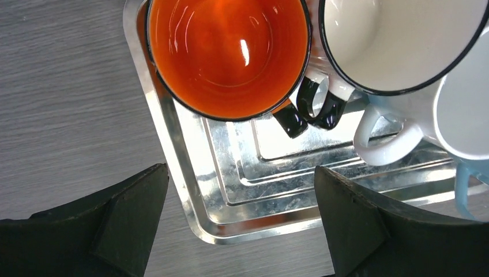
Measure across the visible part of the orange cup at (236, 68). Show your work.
Physical size ≈ 7.9 cm
Edges: (157, 68), (305, 68)
Apparent size = 305 - 157 = 148 px
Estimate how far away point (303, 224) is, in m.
0.278
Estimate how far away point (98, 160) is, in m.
0.242
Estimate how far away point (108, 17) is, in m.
0.200
